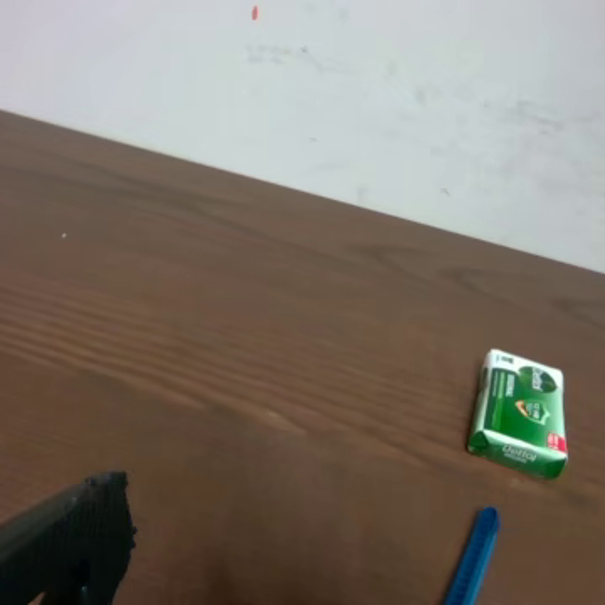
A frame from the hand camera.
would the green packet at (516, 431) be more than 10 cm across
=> no
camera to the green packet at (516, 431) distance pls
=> about 33 cm
